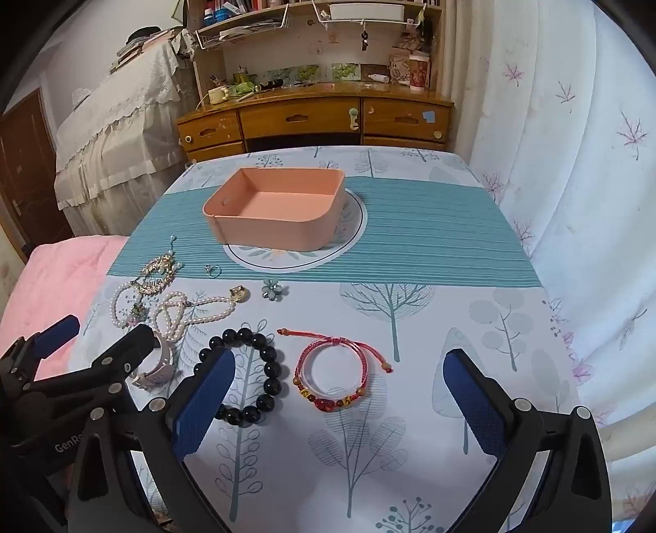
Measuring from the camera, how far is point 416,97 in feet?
2.339

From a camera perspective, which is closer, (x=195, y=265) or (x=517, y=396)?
(x=517, y=396)

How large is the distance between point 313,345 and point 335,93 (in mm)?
915

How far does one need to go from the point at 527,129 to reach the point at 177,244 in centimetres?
70.2

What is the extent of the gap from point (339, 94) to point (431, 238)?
0.779 m

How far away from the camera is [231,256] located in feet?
0.980

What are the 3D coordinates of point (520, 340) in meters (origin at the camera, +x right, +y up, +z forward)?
(0.188, -0.061, 0.206)

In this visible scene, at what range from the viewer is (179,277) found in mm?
280

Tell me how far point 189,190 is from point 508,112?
2.461ft

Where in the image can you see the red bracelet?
[332,377]

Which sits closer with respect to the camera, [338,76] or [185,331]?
[185,331]

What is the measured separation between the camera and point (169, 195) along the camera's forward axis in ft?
1.418

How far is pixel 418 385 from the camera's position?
0.629ft

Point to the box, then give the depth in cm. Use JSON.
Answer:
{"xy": [283, 230], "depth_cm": 27.3}

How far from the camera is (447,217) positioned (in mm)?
334

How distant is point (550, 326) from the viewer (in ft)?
0.687

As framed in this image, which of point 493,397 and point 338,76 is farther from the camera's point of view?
point 338,76

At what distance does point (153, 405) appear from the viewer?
0.059 meters

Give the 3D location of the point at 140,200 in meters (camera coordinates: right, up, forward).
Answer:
(-1.117, 0.457, 1.031)
